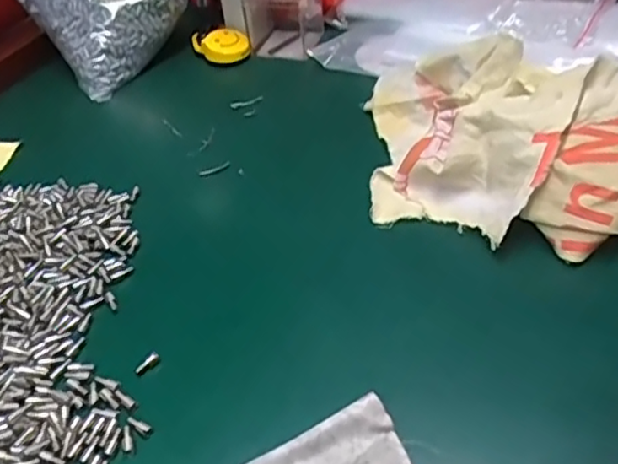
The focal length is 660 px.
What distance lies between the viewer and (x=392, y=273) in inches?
16.19

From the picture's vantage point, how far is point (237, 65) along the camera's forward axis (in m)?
0.608

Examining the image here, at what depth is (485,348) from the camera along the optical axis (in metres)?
0.392

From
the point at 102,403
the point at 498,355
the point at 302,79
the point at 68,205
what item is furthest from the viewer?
the point at 302,79

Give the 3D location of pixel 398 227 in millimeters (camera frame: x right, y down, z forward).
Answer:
(55, -3, 408)

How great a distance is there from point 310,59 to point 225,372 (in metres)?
0.276

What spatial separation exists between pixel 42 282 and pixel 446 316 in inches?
9.63

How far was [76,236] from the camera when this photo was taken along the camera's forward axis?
422 millimetres

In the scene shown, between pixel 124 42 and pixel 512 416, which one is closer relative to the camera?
pixel 512 416

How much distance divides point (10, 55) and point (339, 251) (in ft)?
1.254

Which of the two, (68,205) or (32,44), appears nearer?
(68,205)

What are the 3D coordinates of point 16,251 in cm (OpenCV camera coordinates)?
(-18.1, 1.2, 40.7)

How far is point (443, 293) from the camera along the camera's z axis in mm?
397

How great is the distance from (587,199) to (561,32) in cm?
25.7

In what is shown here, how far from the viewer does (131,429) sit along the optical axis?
31.4 centimetres

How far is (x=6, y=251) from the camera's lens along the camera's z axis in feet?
1.330

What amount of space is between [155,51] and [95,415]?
38.9 centimetres

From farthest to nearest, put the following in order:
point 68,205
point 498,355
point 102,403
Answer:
point 68,205 > point 498,355 > point 102,403

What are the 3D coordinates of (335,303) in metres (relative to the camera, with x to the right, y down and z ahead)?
(0.018, 0.048, 0.442)

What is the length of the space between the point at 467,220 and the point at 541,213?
0.043 m

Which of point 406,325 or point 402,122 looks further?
point 402,122

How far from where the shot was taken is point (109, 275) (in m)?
0.396

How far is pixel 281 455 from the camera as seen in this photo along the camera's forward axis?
28.7cm
